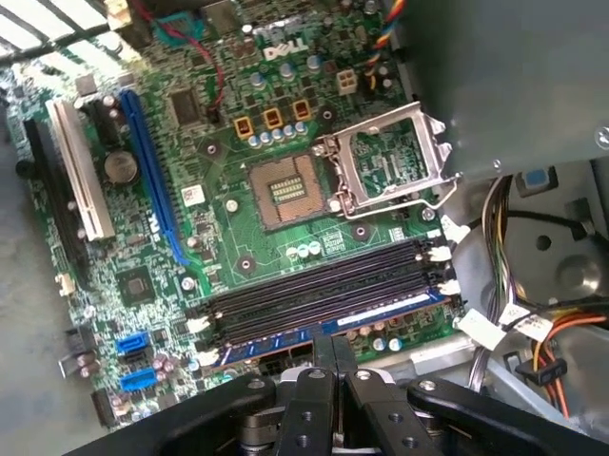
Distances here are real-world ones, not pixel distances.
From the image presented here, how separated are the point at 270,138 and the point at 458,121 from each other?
0.353ft

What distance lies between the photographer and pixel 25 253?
22.5 centimetres

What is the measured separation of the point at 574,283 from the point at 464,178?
4.72 inches

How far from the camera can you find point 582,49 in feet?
0.342

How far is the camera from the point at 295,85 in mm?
232

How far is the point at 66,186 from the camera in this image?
0.232 meters

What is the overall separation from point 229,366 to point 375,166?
0.148 metres

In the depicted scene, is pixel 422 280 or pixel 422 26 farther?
pixel 422 280

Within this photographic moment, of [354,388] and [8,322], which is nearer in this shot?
[354,388]

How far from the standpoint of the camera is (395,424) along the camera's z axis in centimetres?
8.4

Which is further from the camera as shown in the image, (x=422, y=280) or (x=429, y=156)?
(x=422, y=280)

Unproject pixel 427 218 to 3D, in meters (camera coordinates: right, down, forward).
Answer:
(0.076, -0.008, 0.233)

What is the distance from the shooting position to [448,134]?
0.205 m

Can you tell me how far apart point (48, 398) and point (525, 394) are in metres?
0.256

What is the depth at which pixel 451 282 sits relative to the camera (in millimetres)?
220

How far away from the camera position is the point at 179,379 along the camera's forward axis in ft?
0.795

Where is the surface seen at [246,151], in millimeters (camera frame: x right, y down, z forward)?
(-36, -50, 235)

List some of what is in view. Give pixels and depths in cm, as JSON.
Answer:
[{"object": "ram", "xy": [324, 324], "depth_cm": 22.0}]
